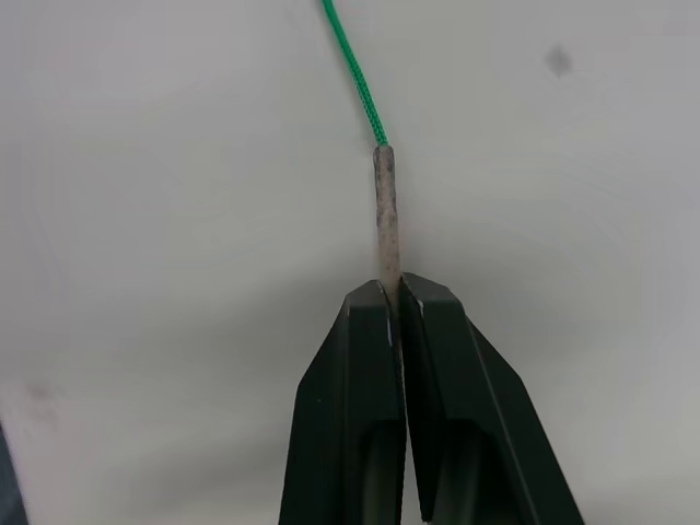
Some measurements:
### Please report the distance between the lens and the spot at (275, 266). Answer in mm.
about 105 mm

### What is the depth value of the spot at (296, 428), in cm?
about 6.2 cm

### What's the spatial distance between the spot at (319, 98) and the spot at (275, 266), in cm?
about 4.4 cm

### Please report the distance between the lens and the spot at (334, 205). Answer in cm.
about 10.6 cm

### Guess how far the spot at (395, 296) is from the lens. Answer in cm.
about 10.0 cm

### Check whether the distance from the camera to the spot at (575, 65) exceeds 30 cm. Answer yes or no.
no

